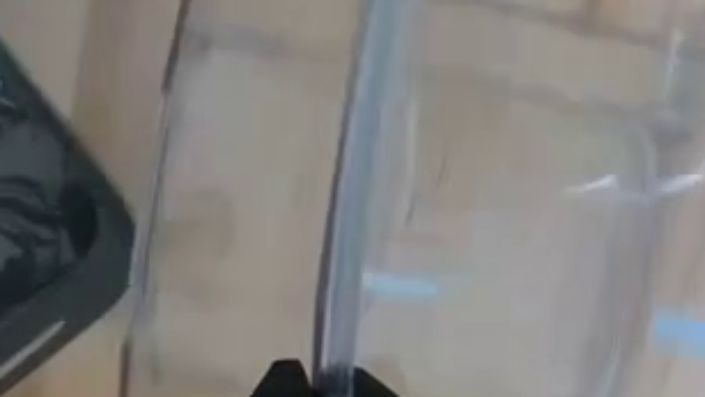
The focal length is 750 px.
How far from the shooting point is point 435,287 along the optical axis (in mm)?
343

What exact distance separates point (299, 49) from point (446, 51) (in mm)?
67

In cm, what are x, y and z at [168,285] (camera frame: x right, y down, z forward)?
(-7.8, 3.7, 30.6)

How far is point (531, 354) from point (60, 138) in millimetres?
237

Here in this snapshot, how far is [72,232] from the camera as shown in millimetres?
291

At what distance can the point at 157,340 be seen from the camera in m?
0.30

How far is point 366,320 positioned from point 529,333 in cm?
8.3

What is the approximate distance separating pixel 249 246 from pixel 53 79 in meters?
0.10

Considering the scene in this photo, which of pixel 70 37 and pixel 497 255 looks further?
pixel 497 255

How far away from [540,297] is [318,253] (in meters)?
0.11

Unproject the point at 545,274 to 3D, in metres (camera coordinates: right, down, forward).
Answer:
(0.089, 0.037, 0.362)

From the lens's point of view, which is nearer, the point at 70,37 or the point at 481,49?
the point at 70,37

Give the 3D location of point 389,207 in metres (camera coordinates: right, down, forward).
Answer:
(0.015, 0.005, 0.335)

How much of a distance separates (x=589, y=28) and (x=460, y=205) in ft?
0.34

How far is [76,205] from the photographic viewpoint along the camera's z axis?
0.29 metres

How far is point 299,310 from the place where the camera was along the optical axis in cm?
32.6

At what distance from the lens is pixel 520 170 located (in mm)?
356

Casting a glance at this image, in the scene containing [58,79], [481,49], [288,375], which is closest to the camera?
[288,375]

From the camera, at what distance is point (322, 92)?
324mm

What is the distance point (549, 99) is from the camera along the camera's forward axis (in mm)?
361

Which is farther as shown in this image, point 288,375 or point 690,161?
point 690,161

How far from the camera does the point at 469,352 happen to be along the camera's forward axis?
351 mm

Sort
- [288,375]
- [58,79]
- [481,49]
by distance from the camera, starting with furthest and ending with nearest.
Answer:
1. [481,49]
2. [58,79]
3. [288,375]
